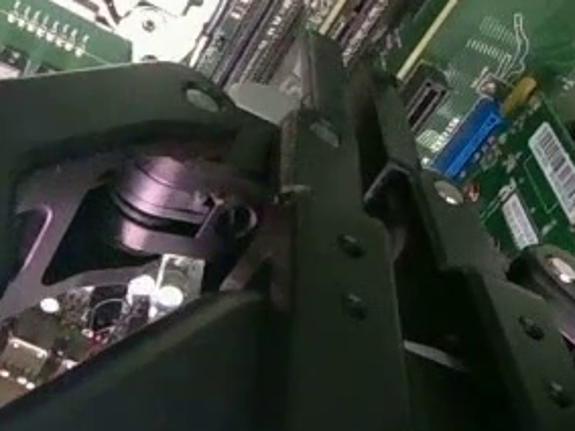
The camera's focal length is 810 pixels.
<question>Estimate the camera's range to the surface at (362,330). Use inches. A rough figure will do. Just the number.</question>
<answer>3</answer>
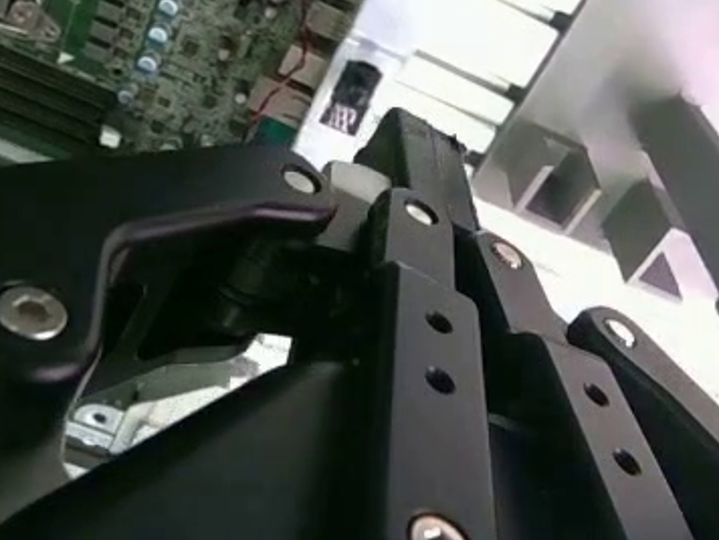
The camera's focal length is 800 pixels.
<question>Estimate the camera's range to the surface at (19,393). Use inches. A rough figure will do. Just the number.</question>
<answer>3</answer>
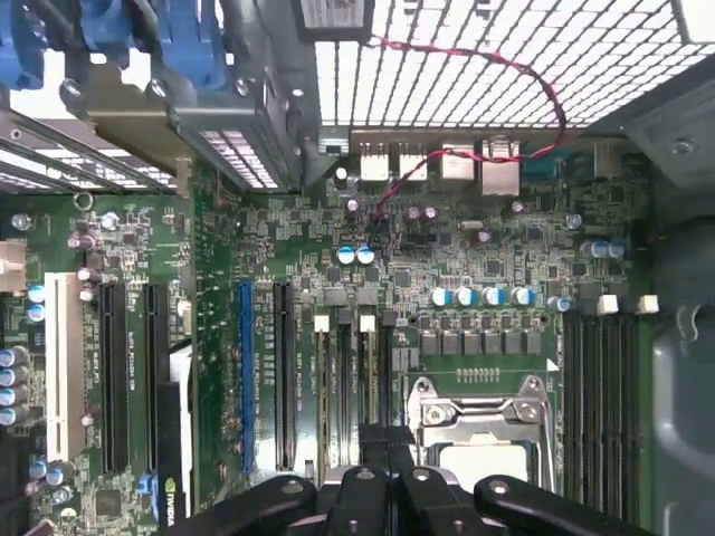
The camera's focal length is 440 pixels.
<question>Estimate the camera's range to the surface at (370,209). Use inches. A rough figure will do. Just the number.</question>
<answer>9</answer>
